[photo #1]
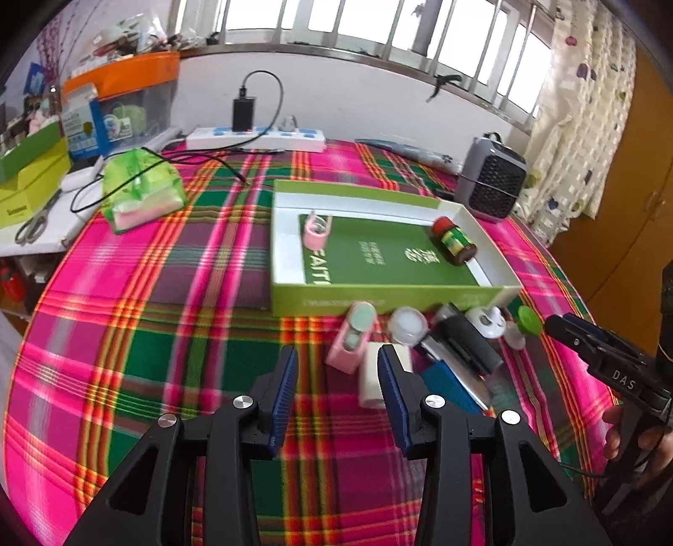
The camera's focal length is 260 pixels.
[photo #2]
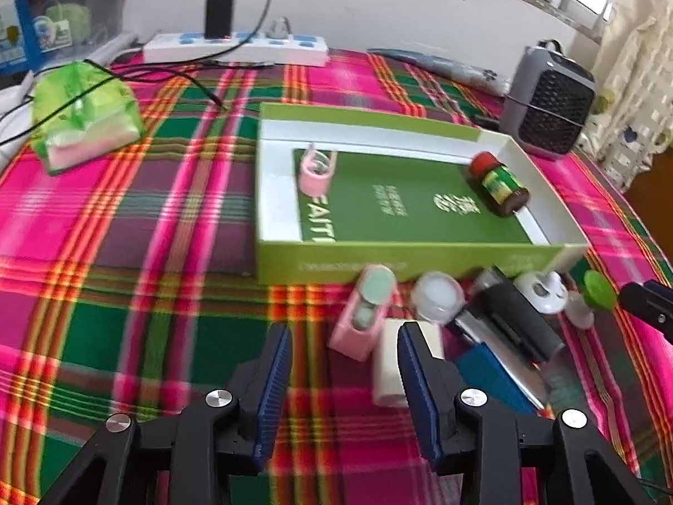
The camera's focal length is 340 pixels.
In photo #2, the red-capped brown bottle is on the right.
